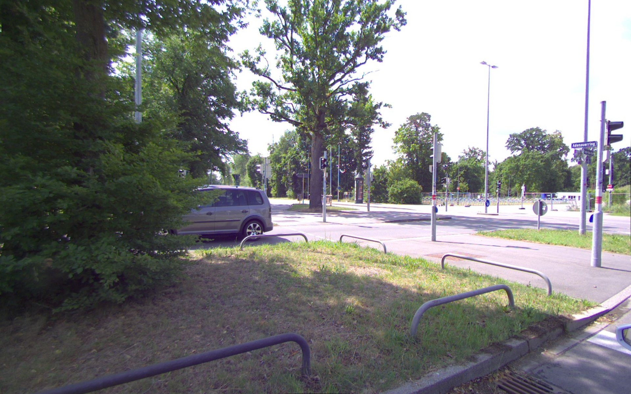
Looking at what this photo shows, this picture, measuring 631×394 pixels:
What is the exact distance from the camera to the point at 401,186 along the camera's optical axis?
54668 millimetres

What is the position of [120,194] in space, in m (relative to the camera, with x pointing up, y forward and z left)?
(0.05, 3.73, 2.27)

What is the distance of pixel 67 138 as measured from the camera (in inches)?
147

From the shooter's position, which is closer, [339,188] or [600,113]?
[600,113]

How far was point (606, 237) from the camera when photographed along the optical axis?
10.4 m

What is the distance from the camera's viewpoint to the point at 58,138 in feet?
11.9

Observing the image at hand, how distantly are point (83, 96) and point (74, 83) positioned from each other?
154mm

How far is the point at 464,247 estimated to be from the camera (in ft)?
29.1

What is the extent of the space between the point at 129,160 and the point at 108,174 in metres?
0.50

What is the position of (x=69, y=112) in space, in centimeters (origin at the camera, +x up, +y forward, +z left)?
(96, 369, 284)

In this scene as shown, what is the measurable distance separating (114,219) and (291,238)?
270 inches

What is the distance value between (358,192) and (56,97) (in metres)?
55.0

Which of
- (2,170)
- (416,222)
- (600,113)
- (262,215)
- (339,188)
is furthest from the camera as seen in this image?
(339,188)

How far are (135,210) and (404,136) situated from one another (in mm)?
80010

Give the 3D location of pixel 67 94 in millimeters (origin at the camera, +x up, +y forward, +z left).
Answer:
(1102, 3543, 2741)

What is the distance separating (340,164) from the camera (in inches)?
2865

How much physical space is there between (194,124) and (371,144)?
47933 mm

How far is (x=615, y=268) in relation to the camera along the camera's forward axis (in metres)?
6.77

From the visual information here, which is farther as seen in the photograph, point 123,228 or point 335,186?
point 335,186

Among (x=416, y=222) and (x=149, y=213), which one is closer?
(x=149, y=213)

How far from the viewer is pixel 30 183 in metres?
2.98

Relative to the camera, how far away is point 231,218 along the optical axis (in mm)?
9715

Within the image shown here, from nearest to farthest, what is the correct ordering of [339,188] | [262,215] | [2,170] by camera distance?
[2,170]
[262,215]
[339,188]
